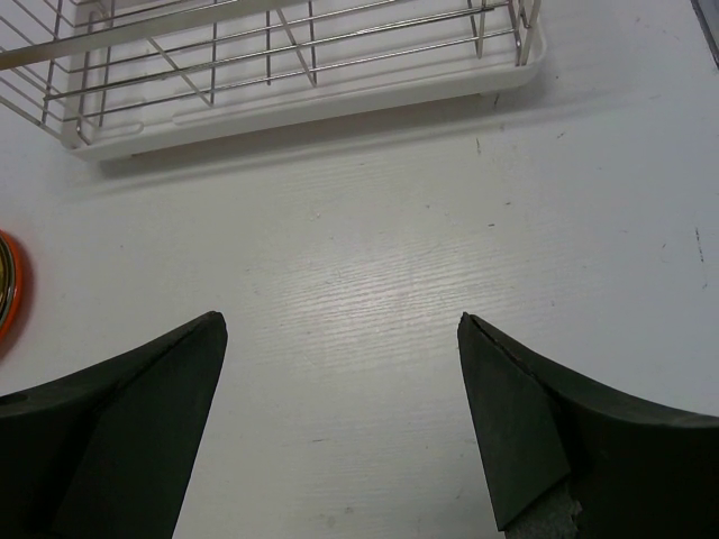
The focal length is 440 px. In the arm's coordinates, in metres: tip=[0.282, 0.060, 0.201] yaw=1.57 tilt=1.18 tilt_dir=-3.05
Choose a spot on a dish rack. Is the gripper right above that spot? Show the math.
Dish rack: at (118, 78)
Spot straight below the gripper: (405, 367)
Offset right in the image ≈ -0.266 m
Offset up in the image ≈ 0.271 m
Image right, in the arm's axes = (cos(yaw), sin(yaw)) = (cos(1.57), sin(1.57)) = (0.001, 1.000)
Image up, in the arm's axes = (-sin(yaw), cos(yaw)) = (-1.000, 0.001)
Move = offset right × image right + offset up × image up = -0.266 × (0.001, 1.000) + 0.271 × (-1.000, 0.001) = (-0.271, -0.266) m
Target = tip + move = (0.282, 0.060) + (-0.271, -0.266) = (0.011, -0.206) m
Distance to move = √((-0.271)² + (-0.266)²) = 0.380 m
Lined up (within 0.02 m)? 0.380 ≥ 0.02, so no
